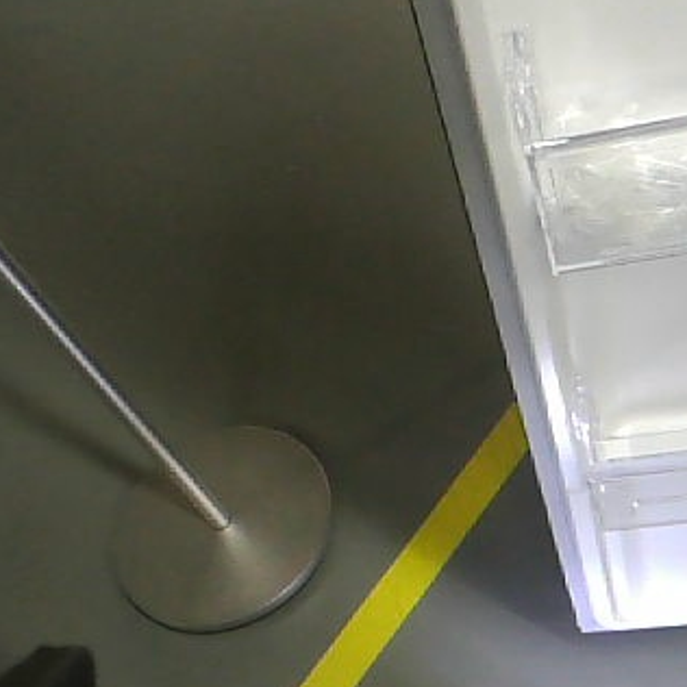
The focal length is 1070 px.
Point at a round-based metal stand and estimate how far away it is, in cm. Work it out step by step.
Position in the image: (192, 575)
Opposite edges: (120, 583), (326, 480)
Size in pixels = sqrt((326 - 120)^2 + (583 - 480)^2) = 230 px
Physical size: about 28.2 cm
Depth = focal length * physical size / size in pixels = 1070 * 28.2 / 230 = 131.2 cm
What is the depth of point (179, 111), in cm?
184.0
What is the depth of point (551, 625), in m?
1.170
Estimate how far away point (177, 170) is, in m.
1.757
